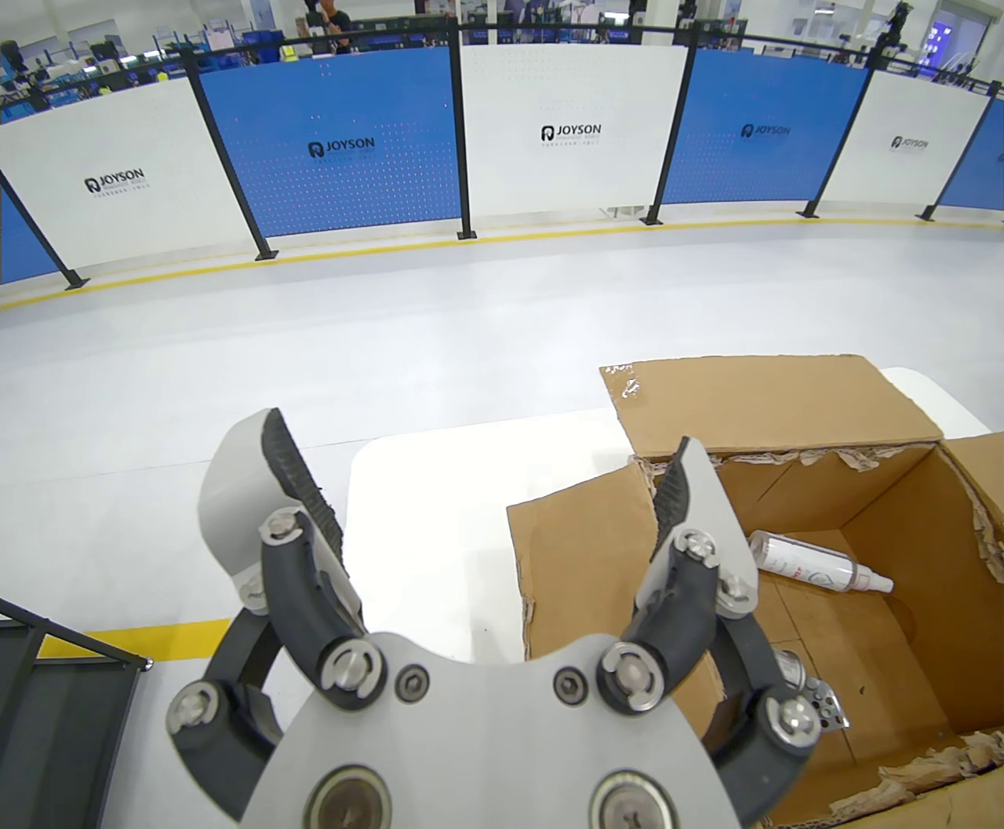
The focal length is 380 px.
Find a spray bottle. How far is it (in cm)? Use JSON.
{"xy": [816, 567], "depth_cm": 35.8}
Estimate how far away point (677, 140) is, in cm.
245.8
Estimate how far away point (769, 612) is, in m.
0.37
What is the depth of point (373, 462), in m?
0.50
